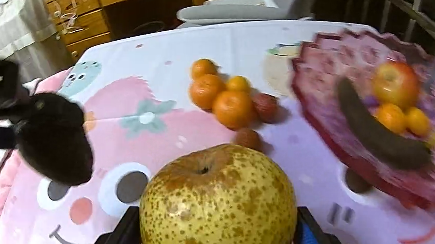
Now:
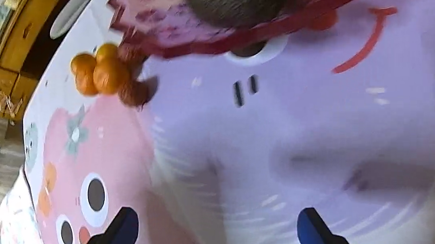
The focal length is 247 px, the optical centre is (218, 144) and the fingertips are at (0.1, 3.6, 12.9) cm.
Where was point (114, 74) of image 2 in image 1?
[241, 112]
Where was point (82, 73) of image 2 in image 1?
[207, 81]
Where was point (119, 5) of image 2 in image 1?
[297, 71]
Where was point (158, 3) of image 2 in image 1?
[321, 97]
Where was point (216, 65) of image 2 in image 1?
[327, 178]
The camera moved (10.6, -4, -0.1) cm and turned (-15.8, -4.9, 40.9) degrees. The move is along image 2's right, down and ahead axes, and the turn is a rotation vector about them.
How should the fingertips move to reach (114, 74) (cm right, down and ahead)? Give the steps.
Same point in image 1: (241, 112)
Lens distortion: too large to triangulate
Estimated depth ≈ 24.6 cm
Right of the camera ≈ -11.3 cm
Down from the camera ≈ -7.7 cm
Offset = (right, down, depth) − fingertips = (-11.3, -7.7, 24.6) − (0.1, 3.6, 12.9) = (-11.4, -11.3, 11.7) cm
Between the fingers? no
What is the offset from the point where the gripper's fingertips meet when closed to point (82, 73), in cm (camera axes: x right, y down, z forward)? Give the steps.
Same point in image 1: (207, 81)
Lens distortion: too large to triangulate
Estimated depth ≈ 26.9 cm
Right of the camera ≈ -17.1 cm
Down from the camera ≈ -9.0 cm
Offset = (right, down, depth) − fingertips = (-17.1, -9.0, 26.9) − (0.1, 3.6, 12.9) = (-17.2, -12.6, 14.0) cm
Between the fingers? no
